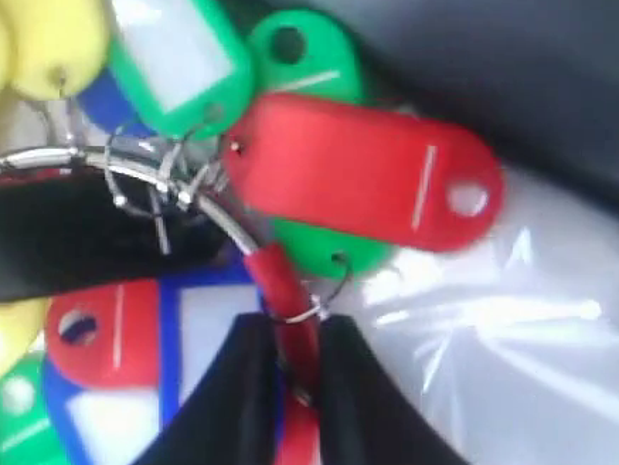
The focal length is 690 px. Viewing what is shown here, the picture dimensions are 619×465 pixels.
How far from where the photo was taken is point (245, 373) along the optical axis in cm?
9.6

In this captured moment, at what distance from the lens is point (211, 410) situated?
0.286 feet

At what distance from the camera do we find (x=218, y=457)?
0.254 feet

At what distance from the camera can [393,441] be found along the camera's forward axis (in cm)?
8.1

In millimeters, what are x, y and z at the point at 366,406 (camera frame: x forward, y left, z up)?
(88, -7, -21)

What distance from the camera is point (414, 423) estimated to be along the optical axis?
8.6 cm

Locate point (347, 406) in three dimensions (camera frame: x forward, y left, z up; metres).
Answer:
(0.089, -0.005, -0.022)

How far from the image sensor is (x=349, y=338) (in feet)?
0.350

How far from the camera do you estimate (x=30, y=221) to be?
11.9cm

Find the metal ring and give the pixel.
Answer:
(17, 163)

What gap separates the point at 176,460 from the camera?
7.7 cm
